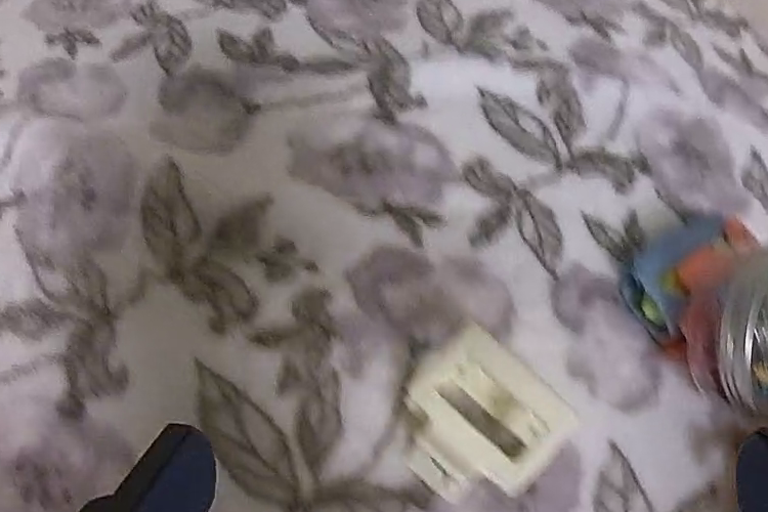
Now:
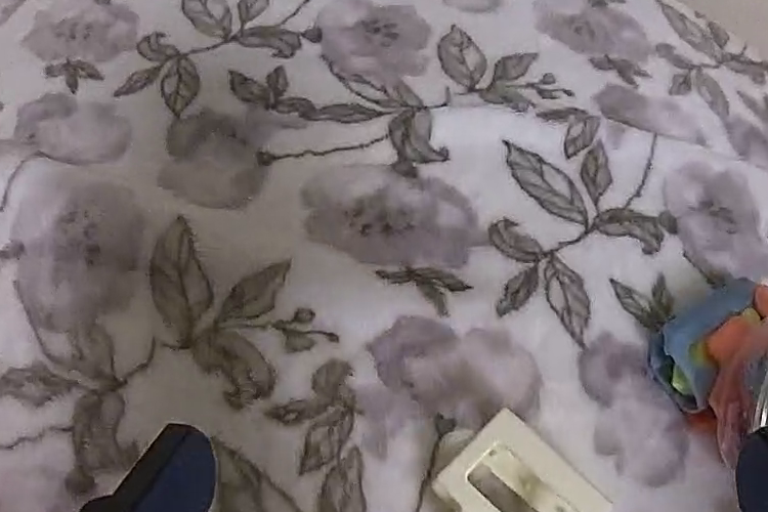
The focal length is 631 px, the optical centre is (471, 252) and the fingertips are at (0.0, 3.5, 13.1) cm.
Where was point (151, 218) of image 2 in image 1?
[142, 165]
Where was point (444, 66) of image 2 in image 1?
[423, 22]
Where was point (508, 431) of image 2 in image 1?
[480, 349]
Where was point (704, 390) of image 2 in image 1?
[674, 317]
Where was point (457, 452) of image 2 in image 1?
[429, 370]
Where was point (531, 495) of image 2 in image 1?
[505, 415]
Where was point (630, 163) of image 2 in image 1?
[602, 108]
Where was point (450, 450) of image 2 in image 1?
[423, 369]
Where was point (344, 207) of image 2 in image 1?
[324, 150]
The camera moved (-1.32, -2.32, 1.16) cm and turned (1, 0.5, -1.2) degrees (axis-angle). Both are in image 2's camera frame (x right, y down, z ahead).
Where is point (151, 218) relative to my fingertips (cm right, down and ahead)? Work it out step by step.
Match in image 1: (142, 165)
Lens distortion: too large to triangulate
Depth by eye ≈ 22.6 cm
Right of the camera ≈ -12.7 cm
Down from the camera ≈ -1.3 cm
From the fingertips = (right, down, depth) − fingertips = (-12.7, -1.3, 22.6) − (0.0, 3.5, 13.1) = (-12.7, -4.8, 9.5) cm
Between the fingers? no
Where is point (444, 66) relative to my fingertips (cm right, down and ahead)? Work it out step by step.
Match in image 1: (423, 22)
Lens distortion: too large to triangulate
Depth by eye ≈ 32.3 cm
Right of the camera ≈ -1.4 cm
Down from the camera ≈ -9.9 cm
From the fingertips = (right, down, depth) − fingertips = (-1.4, -9.9, 32.3) − (0.0, 3.5, 13.1) = (-1.4, -13.4, 19.2) cm
Between the fingers? no
